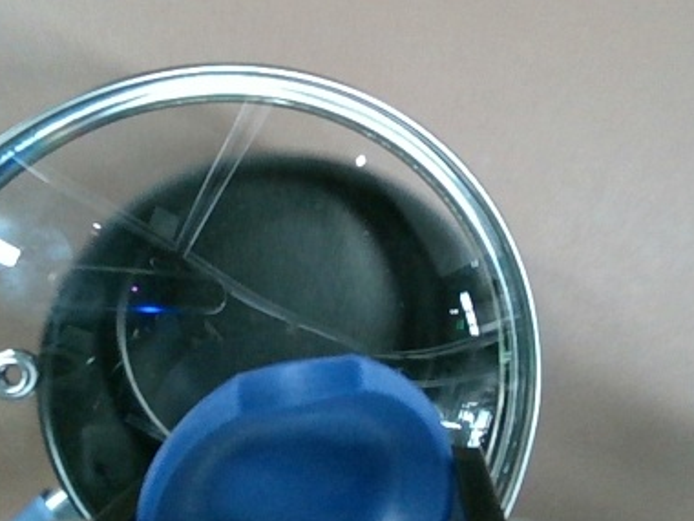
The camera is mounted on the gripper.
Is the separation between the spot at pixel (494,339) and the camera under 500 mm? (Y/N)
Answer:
Y
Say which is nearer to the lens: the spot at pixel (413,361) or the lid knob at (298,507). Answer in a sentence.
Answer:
I'd say the lid knob at (298,507).
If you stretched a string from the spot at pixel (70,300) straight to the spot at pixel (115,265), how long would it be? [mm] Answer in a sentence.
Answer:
My estimate is 21 mm.
